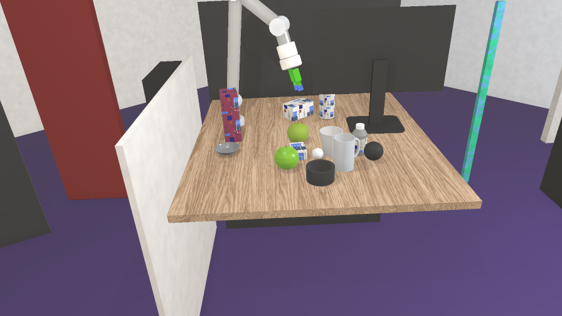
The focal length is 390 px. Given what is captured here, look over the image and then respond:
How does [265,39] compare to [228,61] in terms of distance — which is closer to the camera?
[228,61]

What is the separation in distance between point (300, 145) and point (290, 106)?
1.079 ft

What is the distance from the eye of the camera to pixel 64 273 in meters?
2.11

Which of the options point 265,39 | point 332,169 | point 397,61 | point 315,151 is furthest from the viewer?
point 265,39

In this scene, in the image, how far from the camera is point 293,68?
150.9cm

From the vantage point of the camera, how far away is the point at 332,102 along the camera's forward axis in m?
1.69

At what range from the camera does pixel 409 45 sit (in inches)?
58.76

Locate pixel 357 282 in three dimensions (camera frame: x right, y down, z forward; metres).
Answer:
(0.381, 0.623, 1.975)

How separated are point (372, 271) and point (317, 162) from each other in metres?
1.00

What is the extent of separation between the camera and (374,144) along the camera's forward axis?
1.35 m

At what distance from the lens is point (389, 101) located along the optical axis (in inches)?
74.88

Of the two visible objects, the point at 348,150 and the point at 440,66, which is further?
the point at 440,66

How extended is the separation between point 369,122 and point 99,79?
5.455 ft

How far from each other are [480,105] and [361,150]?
58.34 inches

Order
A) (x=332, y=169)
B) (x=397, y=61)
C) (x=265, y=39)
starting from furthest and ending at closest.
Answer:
(x=265, y=39)
(x=397, y=61)
(x=332, y=169)

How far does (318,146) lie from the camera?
149.8cm

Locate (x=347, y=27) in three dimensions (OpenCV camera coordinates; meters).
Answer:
(0.248, -0.486, 1.468)

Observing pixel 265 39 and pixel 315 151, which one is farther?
pixel 265 39

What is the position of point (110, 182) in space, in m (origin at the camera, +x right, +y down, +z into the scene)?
(-1.161, 0.165, 2.692)

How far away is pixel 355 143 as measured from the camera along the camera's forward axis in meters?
1.40

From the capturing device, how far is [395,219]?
2420 millimetres

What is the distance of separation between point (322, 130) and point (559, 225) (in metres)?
1.79

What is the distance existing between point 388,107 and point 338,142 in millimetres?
660
